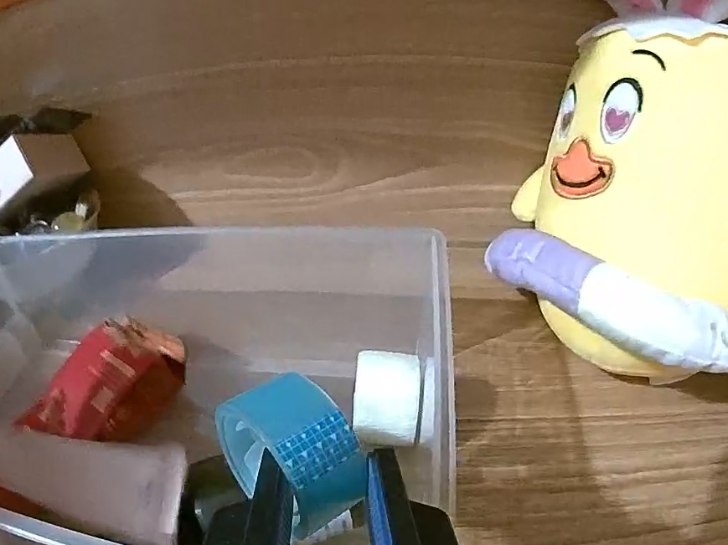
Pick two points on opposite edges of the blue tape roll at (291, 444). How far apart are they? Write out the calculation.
Actual size ≈ 3.6 cm
Opposite edges: (251, 390), (336, 518)
Size in the image = sqrt((336 - 251)^2 + (518 - 390)^2) = 154 px
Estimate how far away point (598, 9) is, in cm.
22.8
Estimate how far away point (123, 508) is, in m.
0.16
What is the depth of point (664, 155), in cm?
15.8
